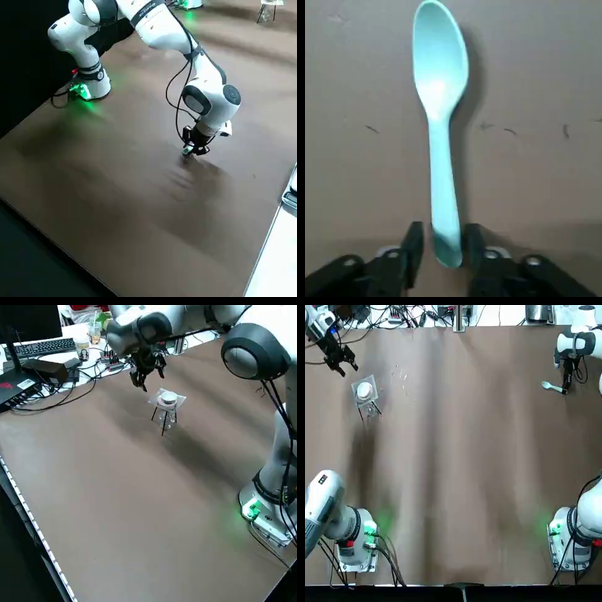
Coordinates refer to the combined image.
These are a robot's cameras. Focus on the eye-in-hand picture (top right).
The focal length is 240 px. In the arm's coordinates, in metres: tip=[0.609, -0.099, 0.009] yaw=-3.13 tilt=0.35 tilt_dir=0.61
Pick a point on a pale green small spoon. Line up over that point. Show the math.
Pale green small spoon: pixel (440, 123)
Where the gripper would land: (447, 233)
Error right in the image ≈ 0.002 m
Error up in the image ≈ 0.075 m
Image right, in the arm's axes = (cos(yaw), sin(yaw)) = (cos(-3.13), sin(-3.13)) = (-1.000, -0.012)
Image up, in the arm's axes = (-sin(yaw), cos(yaw)) = (0.012, -1.000)
Move = error right * image right + error up * image up = 0.002 * (-1.000, -0.012) + 0.075 * (0.012, -1.000) = (-0.001, -0.075) m
Goal = tip + move = (0.609, -0.099) + (-0.001, -0.075) = (0.608, -0.174) m
Length of the move = sqrt((-0.001)^2 + (-0.075)^2) = 0.075 m
Lined up to begin with (within 0.02 m)? 0.075 >= 0.02, so no
